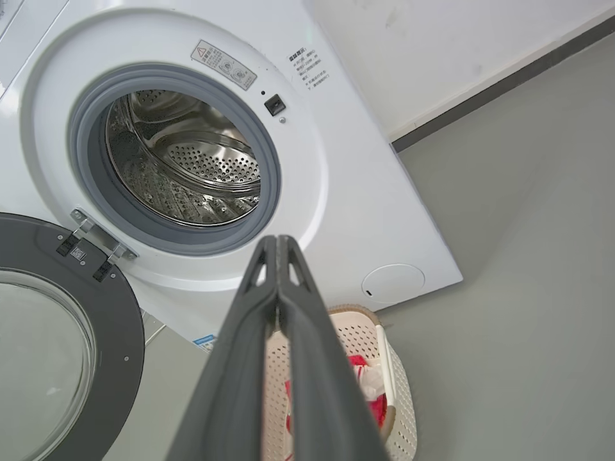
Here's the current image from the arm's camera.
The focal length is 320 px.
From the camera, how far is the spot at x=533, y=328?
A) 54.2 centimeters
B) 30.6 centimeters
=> A
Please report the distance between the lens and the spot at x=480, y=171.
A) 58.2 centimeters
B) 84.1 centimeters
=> B
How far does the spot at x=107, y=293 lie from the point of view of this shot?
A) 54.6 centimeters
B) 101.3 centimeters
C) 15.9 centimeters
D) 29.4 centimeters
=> A
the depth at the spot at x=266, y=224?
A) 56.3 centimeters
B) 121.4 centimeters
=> A
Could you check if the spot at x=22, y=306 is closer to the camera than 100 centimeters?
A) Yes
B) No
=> A
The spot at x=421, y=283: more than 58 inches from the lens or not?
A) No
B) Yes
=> A
